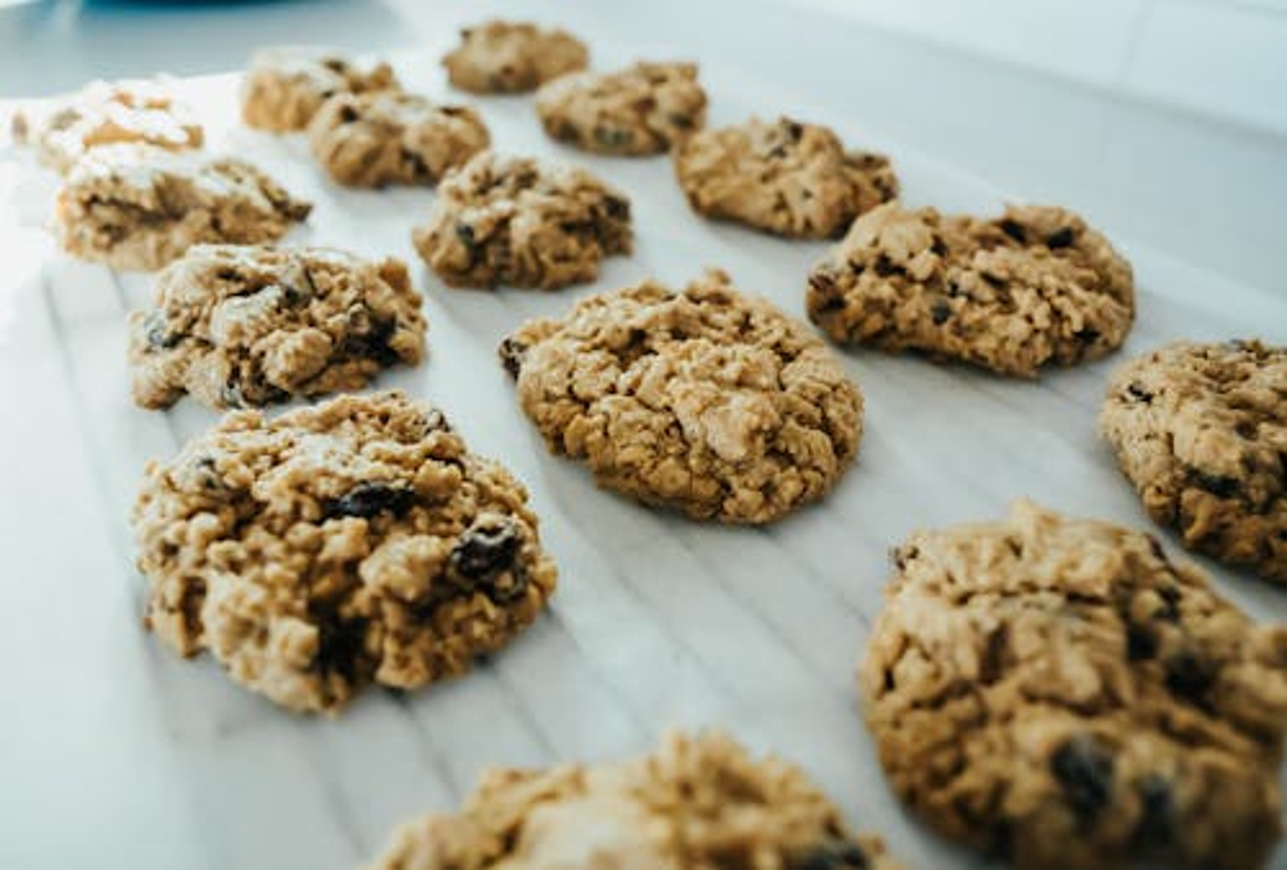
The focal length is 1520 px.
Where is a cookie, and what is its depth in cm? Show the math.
Location: (335, 552)
Edges: (140, 546), (552, 562)
Apparent span = √((552 - 140)² + (562 - 546)²) = 412 px
Real span ≈ 6.6 cm
Distance = focal length · real span / apparent span = 1520 · 6.6 / 412 = 24.3 cm
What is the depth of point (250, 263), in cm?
30.6
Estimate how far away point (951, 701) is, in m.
0.224
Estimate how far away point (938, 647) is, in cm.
22.9
